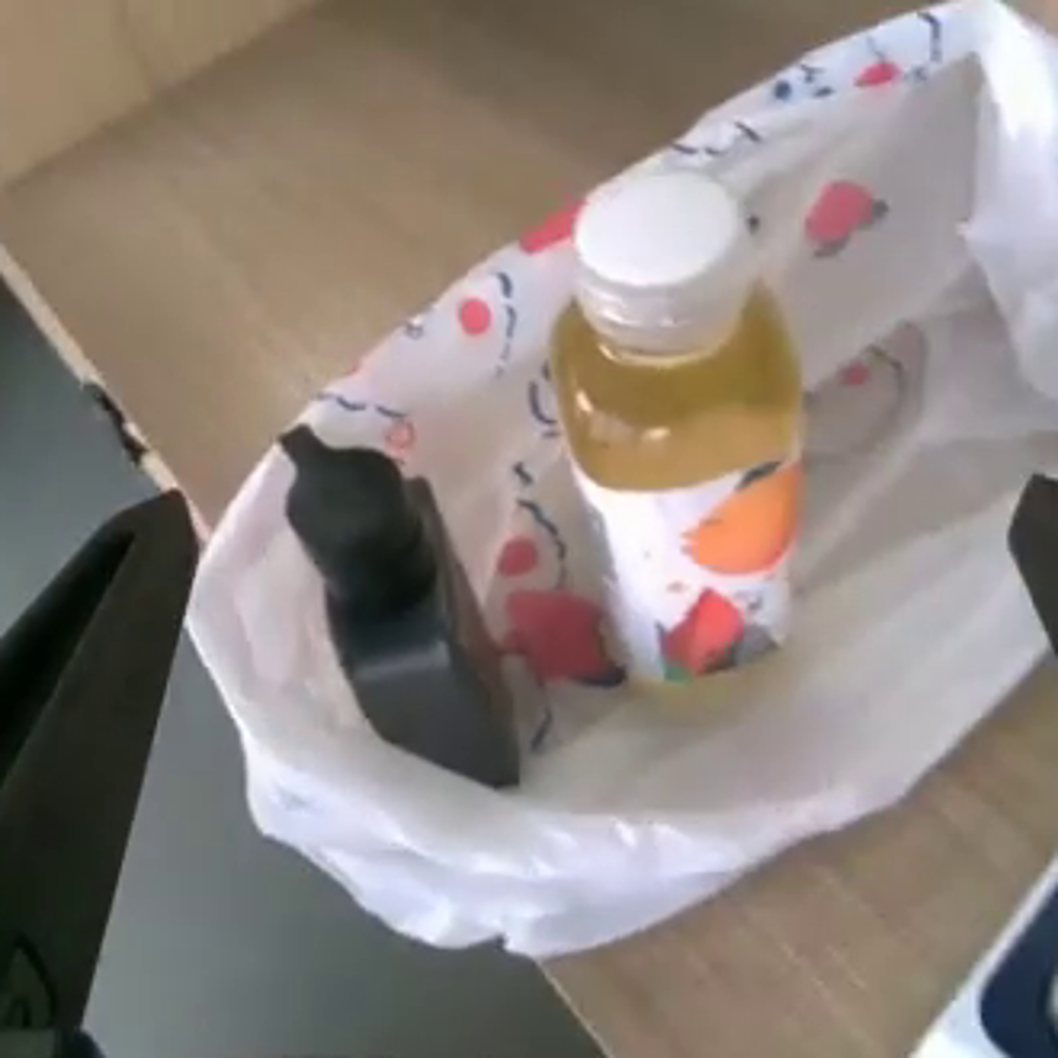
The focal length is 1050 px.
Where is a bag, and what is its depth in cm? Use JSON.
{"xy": [979, 213], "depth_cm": 35.1}
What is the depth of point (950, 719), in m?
0.304
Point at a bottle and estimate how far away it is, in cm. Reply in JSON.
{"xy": [415, 652], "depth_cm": 28.2}
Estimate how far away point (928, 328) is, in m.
0.393
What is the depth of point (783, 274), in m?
0.367
